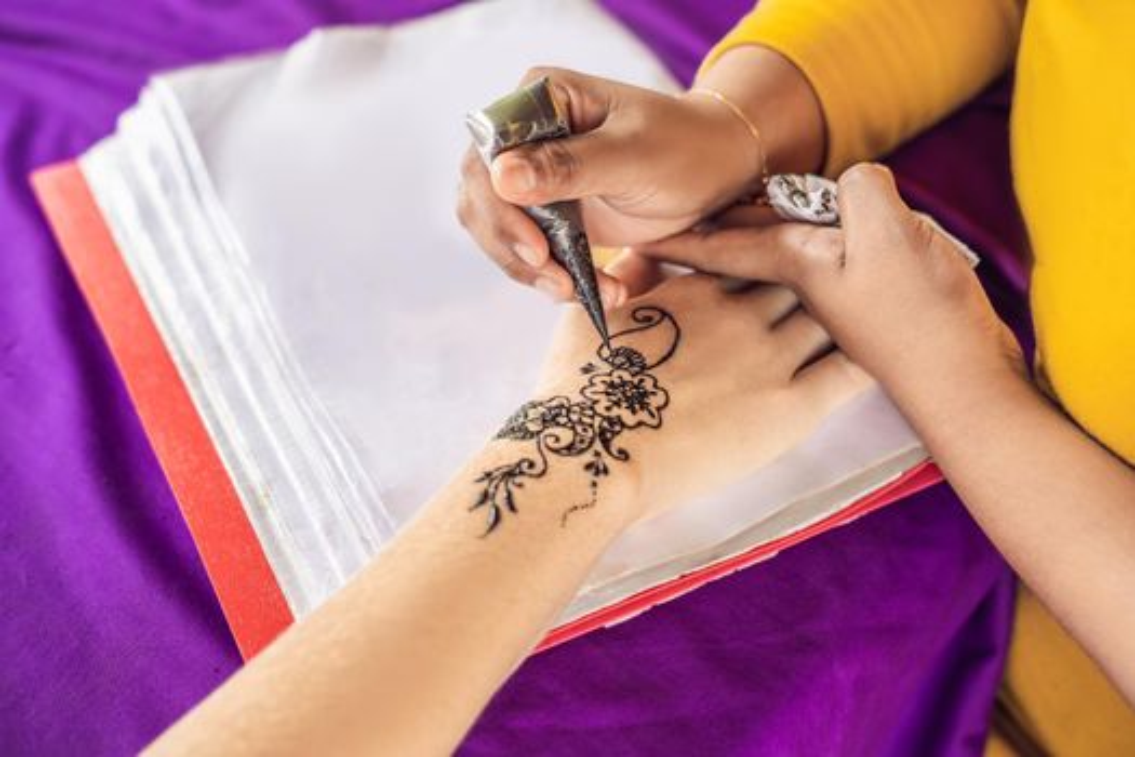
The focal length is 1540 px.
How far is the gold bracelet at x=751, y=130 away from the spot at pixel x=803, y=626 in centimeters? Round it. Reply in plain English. About 17 centimetres.
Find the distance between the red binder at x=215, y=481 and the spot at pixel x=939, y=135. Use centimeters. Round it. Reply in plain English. Around 28 centimetres, point to point.
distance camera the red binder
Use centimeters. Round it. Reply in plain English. The red binder sits about 47 centimetres away.
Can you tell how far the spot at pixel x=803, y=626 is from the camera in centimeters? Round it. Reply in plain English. Around 45 centimetres.
